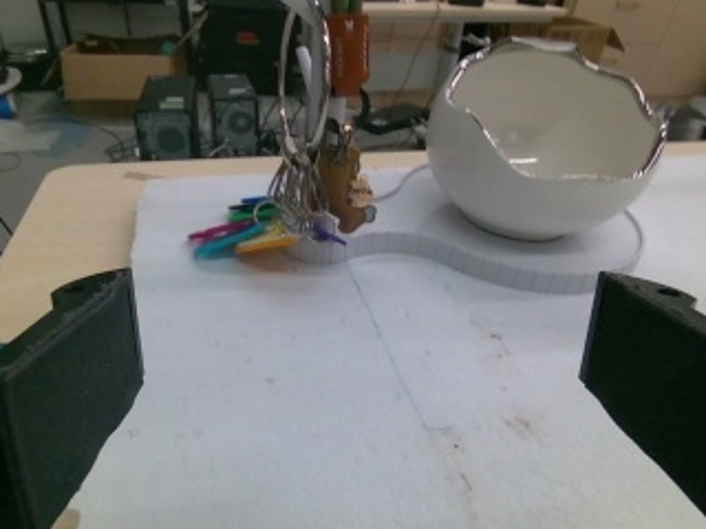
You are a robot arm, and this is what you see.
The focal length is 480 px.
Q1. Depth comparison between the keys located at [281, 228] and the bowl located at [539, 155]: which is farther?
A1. the bowl

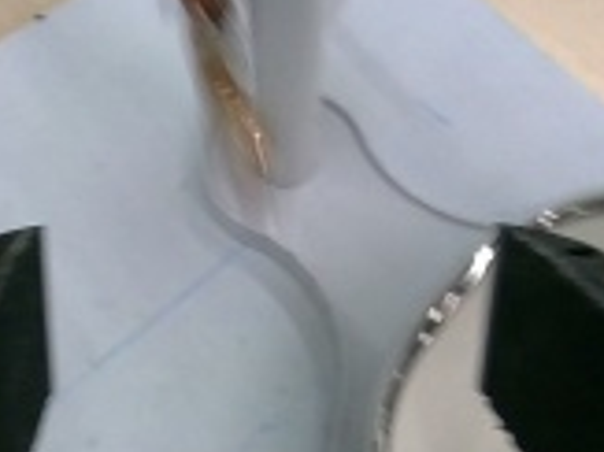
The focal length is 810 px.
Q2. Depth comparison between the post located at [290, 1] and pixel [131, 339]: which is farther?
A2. pixel [131, 339]

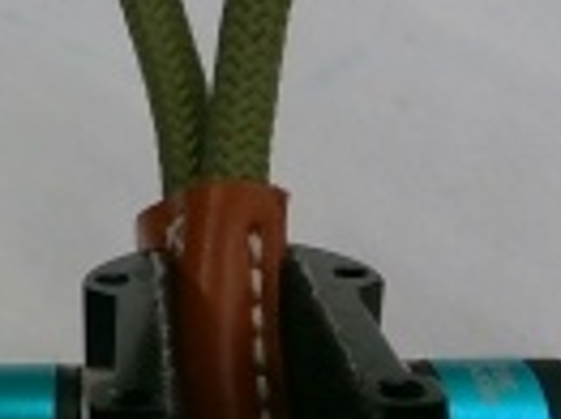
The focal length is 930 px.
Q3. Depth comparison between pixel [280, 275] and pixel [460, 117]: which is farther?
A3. pixel [460, 117]

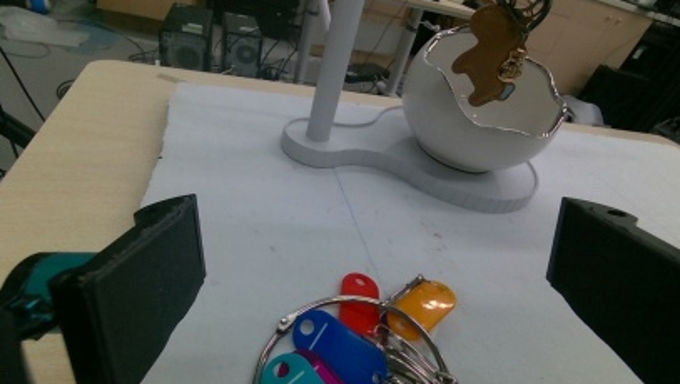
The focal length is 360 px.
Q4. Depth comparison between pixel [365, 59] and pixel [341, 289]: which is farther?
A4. pixel [365, 59]

